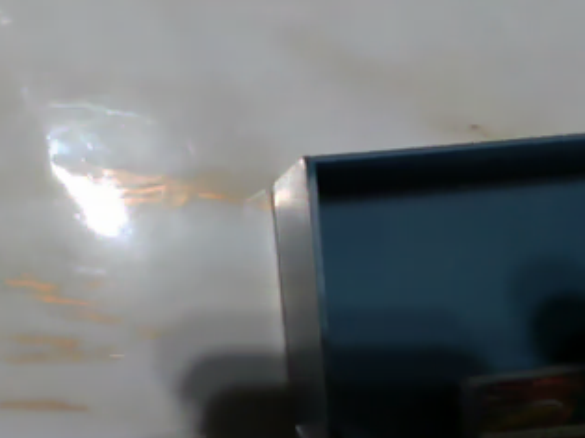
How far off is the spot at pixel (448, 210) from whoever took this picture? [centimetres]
27.0 centimetres
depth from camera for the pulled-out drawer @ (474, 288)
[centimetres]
27.0 centimetres
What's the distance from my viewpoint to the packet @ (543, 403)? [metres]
0.258 metres
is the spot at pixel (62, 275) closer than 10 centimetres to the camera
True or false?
false
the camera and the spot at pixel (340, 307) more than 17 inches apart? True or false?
false
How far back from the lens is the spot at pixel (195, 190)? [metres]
0.277 metres
